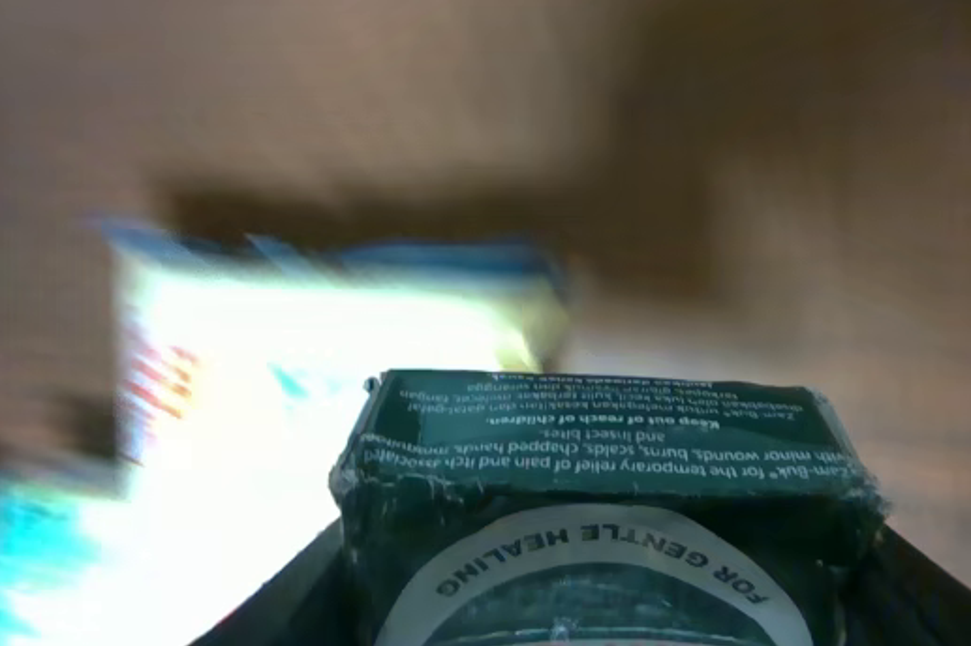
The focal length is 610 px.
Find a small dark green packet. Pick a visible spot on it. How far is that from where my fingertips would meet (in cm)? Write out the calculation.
Where the fingertips would meet: at (575, 547), depth ≈ 9.5 cm
Small dark green packet: at (601, 521), depth ≈ 6.5 cm
Forward = object depth - fingertip depth = 6.5 - 9.5 = -3.0 cm
Right of the fingertips ≈ 0.3 cm
Down from the fingertips ≈ -1.4 cm
Total distance = √(forward² + right² + down²) = √((-3.0)² + 0.3² + (-1.4)²) = 3.3 cm
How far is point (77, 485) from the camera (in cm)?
21.7
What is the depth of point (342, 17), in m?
0.185
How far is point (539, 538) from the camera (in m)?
0.065
